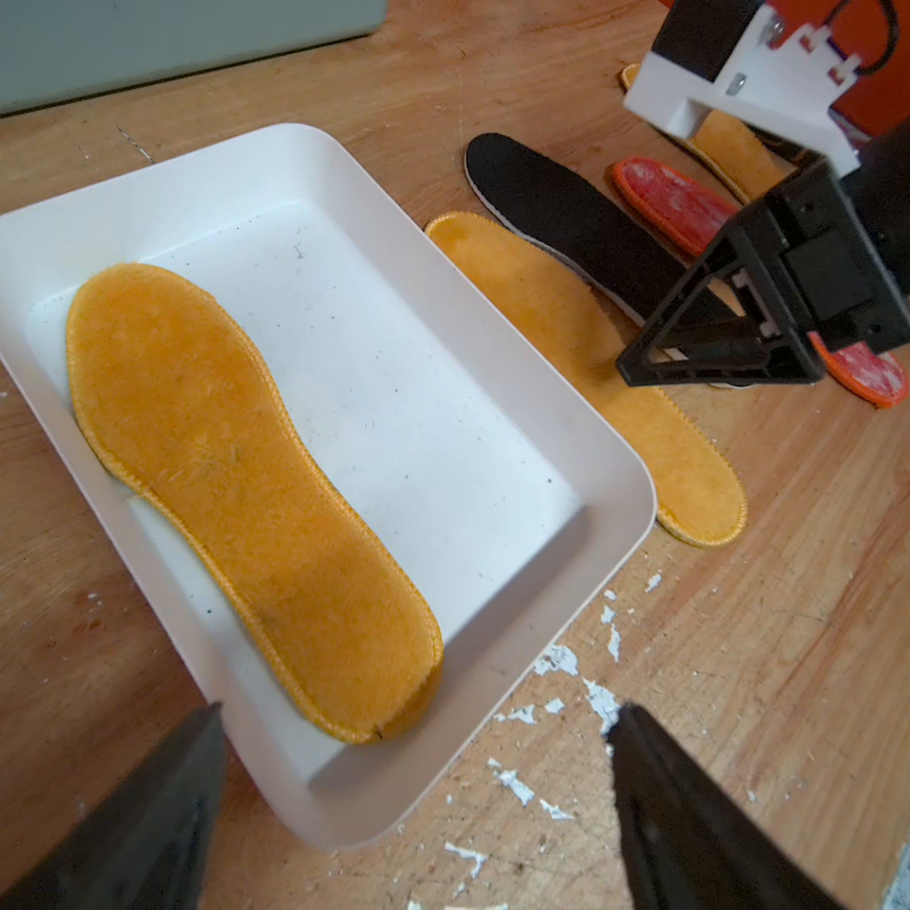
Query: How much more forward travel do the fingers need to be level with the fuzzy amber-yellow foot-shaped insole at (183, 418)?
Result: The remaining forward travel before the fingers are even with the fuzzy amber-yellow foot-shaped insole at (183, 418) is 14.1 cm.
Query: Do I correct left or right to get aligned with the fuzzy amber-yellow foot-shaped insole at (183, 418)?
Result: To bring the tool in line with the fuzzy amber-yellow foot-shaped insole at (183, 418), nudge it left.
